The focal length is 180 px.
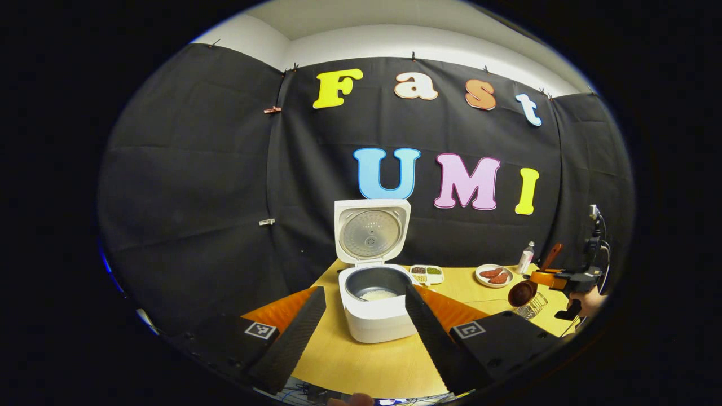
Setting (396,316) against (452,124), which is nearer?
(396,316)

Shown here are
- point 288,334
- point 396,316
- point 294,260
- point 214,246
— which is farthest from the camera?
point 294,260

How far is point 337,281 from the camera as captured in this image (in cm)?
73.9

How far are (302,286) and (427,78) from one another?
1631 mm

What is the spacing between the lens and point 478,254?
811mm

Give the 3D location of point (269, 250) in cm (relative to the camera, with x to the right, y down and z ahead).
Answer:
(-55.1, 28.2, 94.0)

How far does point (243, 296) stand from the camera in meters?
0.70

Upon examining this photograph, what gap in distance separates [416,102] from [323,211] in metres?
0.83

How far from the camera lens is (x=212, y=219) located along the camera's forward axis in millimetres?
587

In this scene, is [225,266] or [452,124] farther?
[452,124]

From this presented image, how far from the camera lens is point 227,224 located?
0.67 metres

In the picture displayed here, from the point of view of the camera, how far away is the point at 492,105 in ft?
2.09

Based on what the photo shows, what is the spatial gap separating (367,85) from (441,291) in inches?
47.37

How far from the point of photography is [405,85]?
2.413ft

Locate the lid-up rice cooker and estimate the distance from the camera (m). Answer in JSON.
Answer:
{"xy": [375, 304], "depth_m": 0.360}

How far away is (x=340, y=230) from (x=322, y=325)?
360 mm

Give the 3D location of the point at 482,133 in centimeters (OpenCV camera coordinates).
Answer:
(61.7, -43.3, 70.4)

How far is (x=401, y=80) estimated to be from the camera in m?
0.74
